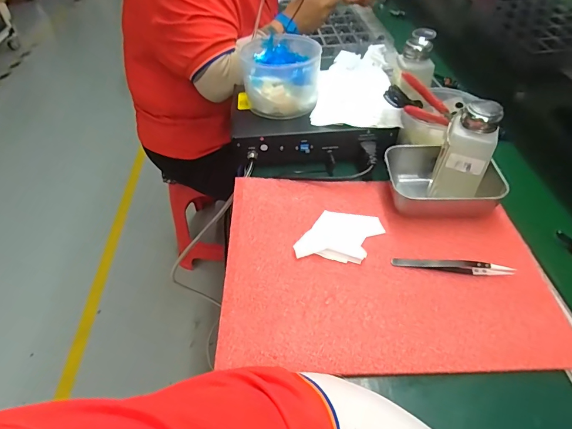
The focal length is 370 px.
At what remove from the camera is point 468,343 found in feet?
1.169

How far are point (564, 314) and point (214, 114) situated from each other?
0.678 m

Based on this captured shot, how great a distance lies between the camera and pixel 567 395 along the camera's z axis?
32.8 cm

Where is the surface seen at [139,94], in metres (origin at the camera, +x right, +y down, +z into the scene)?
(-0.330, -0.269, 0.835)

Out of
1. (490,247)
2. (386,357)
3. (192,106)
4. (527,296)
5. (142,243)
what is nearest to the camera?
(386,357)

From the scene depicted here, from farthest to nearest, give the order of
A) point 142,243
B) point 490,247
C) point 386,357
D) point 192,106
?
point 142,243, point 192,106, point 490,247, point 386,357

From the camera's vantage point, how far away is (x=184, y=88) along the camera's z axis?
30.61 inches

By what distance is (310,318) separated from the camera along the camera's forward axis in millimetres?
380

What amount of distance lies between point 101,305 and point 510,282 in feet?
3.850

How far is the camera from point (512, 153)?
1.892ft

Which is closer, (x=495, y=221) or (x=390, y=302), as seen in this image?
(x=390, y=302)

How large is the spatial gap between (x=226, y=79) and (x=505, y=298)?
0.564 metres

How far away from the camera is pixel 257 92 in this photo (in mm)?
525

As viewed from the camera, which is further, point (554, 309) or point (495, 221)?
point (495, 221)

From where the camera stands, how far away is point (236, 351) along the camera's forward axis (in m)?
0.358

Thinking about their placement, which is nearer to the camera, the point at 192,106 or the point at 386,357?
the point at 386,357

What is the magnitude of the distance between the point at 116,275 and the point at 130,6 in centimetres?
84.3

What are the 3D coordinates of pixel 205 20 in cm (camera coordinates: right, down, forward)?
(-14.3, -34.5, 65.9)

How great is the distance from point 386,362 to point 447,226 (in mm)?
199

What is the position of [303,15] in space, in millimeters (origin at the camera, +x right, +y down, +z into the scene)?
(36, -397, 739)

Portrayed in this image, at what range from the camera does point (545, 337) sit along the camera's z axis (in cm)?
35.9

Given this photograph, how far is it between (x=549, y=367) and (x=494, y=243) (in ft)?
0.469

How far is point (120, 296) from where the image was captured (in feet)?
4.011
